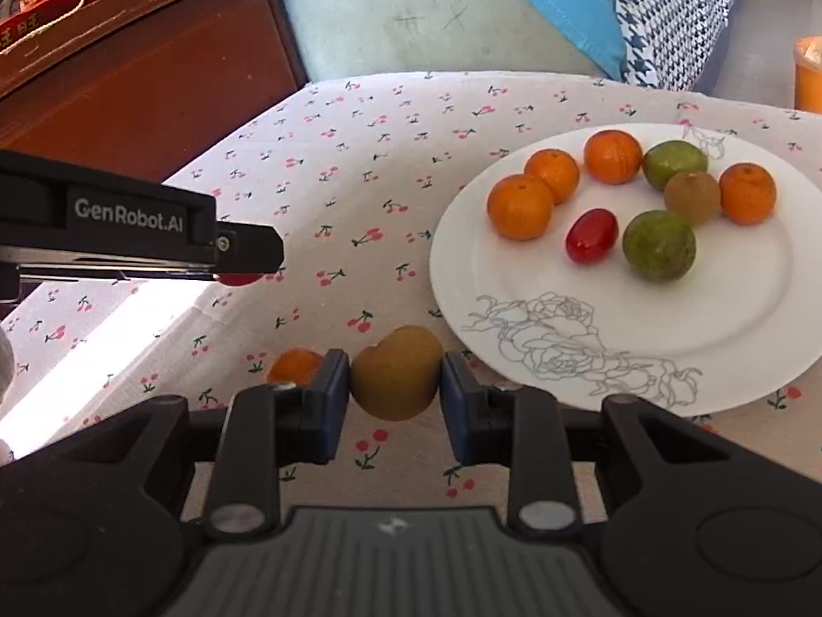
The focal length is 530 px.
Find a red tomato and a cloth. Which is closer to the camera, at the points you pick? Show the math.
Red tomato: pixel (593, 237), depth ≈ 22.3 cm
Cloth: pixel (356, 167), depth ≈ 37.1 cm
Compare the depths: 22.3 < 37.1
Closer: red tomato
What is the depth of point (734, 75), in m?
1.034
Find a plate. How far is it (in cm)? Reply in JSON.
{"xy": [707, 342], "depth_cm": 17.5}
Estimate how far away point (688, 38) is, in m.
0.650
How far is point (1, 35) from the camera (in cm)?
43.9
